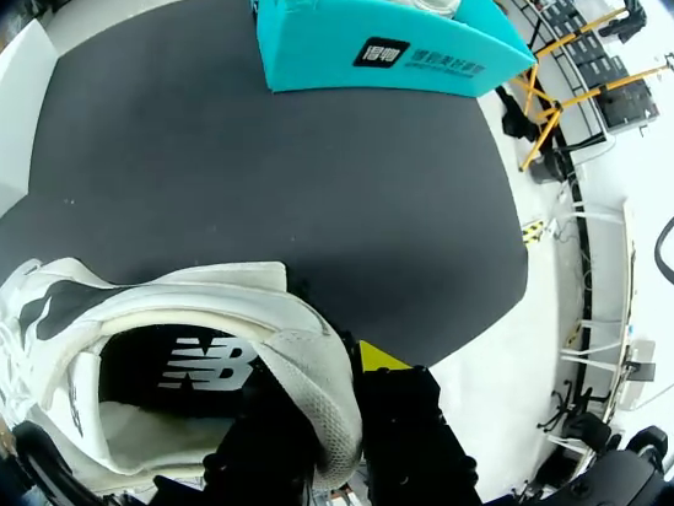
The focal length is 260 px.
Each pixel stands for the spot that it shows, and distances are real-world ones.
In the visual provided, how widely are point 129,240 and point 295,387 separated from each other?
27.6 cm

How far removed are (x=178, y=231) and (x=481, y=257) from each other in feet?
1.377

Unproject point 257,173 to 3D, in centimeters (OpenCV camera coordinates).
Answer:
(-8.9, -8.8, 27.0)

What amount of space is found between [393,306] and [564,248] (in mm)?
2513

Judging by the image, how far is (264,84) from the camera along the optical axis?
27.4 cm

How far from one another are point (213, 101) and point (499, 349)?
1.905 metres

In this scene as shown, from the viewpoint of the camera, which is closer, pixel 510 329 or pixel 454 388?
pixel 454 388

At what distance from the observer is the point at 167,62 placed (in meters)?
0.231

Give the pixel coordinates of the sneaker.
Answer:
(170, 365)

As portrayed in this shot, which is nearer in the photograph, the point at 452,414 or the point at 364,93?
the point at 364,93

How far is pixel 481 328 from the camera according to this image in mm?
365

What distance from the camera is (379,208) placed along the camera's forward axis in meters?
0.313

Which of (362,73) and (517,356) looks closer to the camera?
(362,73)

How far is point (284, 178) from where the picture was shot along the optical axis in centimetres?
27.9

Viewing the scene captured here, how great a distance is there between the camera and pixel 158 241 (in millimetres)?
235

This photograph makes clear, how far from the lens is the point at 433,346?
333mm

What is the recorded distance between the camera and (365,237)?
30.6 centimetres

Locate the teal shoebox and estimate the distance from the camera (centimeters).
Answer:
(378, 42), 21.4 centimeters

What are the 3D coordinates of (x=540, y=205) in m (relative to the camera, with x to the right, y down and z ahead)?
(1.672, -0.386, 1.630)
